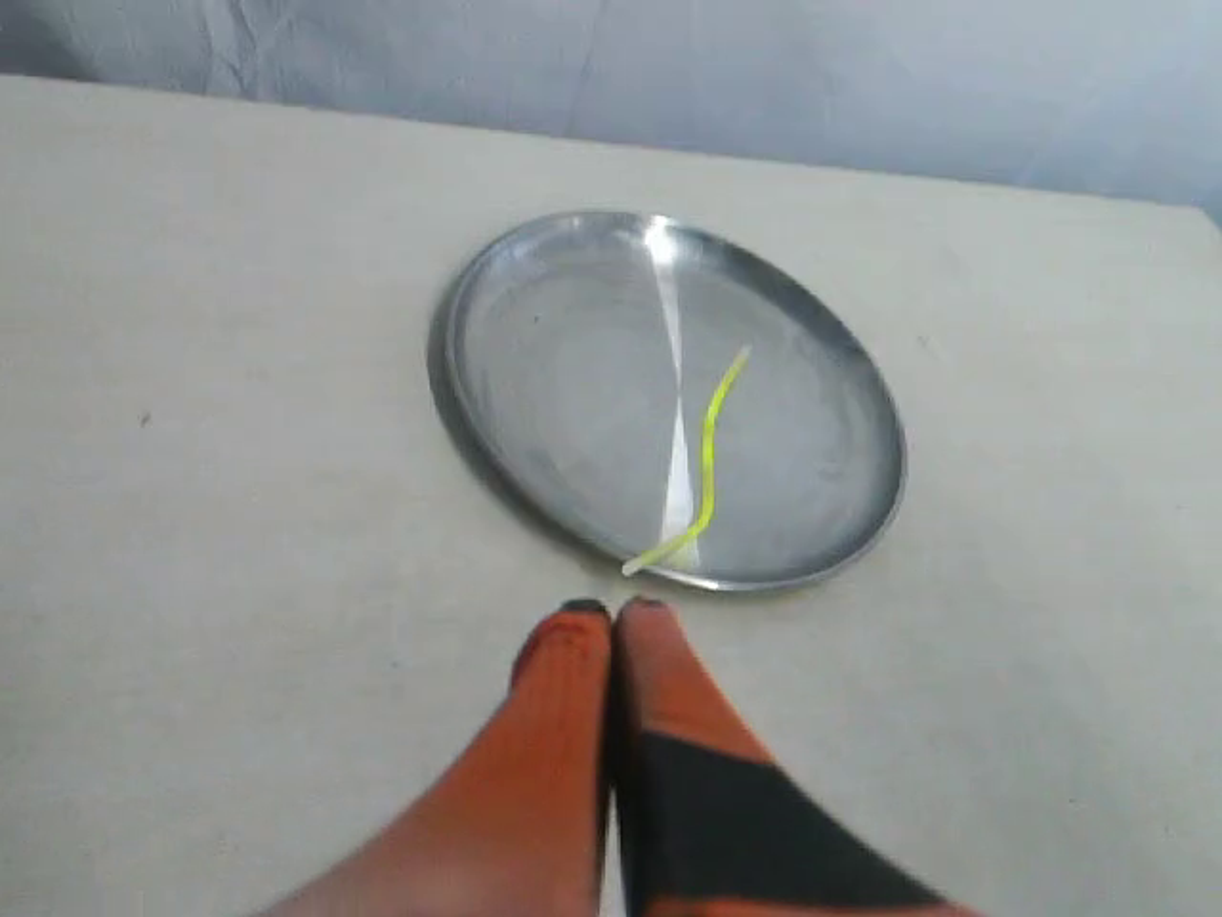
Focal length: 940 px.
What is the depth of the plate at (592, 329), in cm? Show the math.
Real size ≈ 25.3 cm
Edge pixels: (456, 283), (889, 519)
Size in pixels = sqrt((889 - 456)^2 + (519 - 283)^2) = 493 px
Distance from the camera = focal length * real size / size in pixels = 940 * 25.3 / 493 = 48.2 cm
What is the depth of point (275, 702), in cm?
34.0
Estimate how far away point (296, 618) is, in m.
0.362
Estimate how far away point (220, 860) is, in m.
0.304
